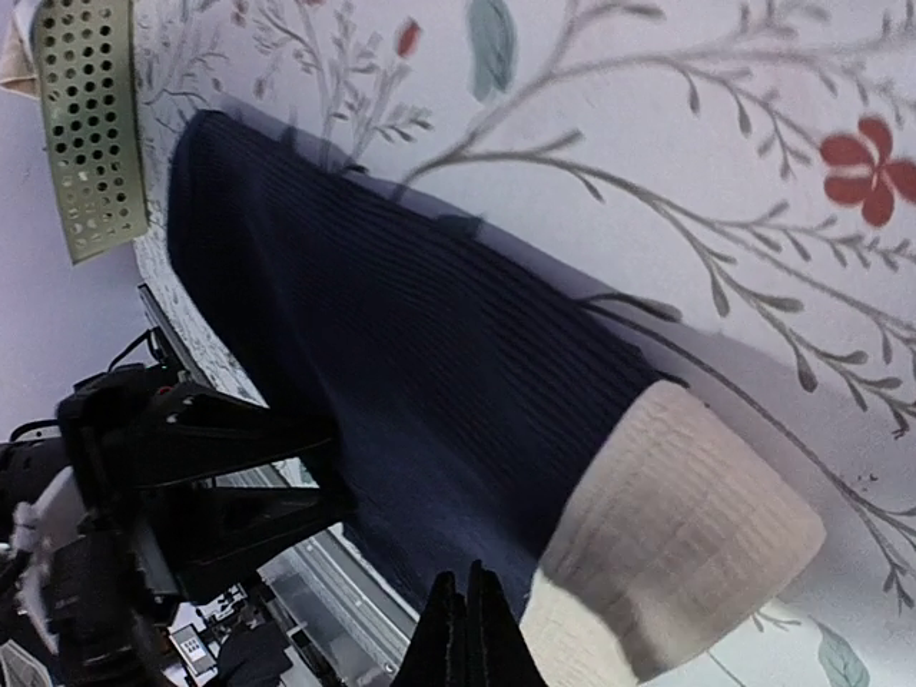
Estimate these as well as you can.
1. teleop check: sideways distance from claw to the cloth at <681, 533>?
right: 3.5 cm
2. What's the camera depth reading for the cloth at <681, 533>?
7.0 cm
